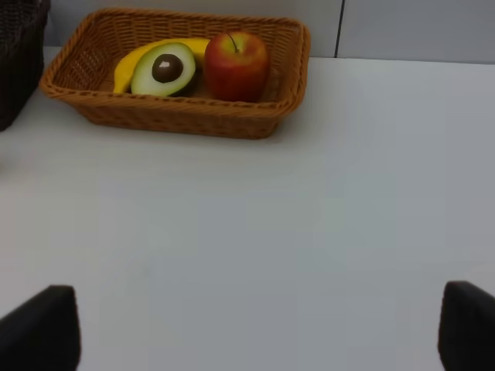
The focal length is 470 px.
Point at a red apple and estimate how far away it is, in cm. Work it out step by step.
Location: (236, 65)
Endpoints: (203, 66), (269, 66)
Size in the image = 269 - 203 = 66 px
Physical size: about 7.7 cm
Distance = focal length * physical size / size in the image = 470 * 7.7 / 66 = 54.8 cm
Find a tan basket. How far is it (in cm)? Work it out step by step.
Location: (173, 120)
Endpoints: (49, 65), (306, 80)
Size in the image = sqrt((306 - 49)^2 + (80 - 65)^2) = 257 px
Physical size: about 29.6 cm
Distance = focal length * physical size / size in the image = 470 * 29.6 / 257 = 54.1 cm
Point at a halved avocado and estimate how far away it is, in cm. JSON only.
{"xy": [164, 69], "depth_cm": 56.5}
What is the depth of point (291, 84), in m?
0.55
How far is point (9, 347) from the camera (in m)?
0.09
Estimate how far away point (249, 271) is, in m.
0.44
